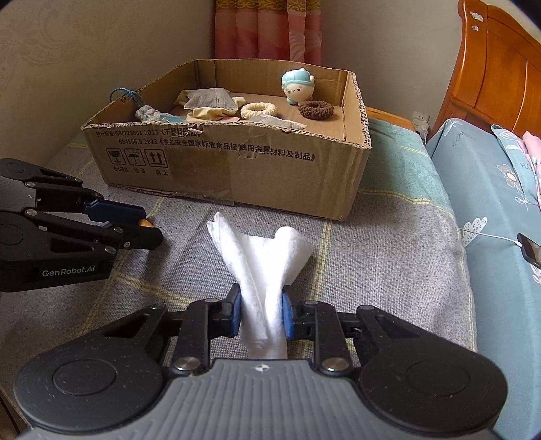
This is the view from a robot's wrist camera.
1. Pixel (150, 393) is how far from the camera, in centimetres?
4.3
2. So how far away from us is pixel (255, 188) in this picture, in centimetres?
19.7
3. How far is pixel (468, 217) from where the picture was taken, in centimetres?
55.5
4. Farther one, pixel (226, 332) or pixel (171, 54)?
pixel (171, 54)
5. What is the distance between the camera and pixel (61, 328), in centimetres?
14.2
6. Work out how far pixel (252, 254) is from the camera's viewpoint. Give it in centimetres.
15.2
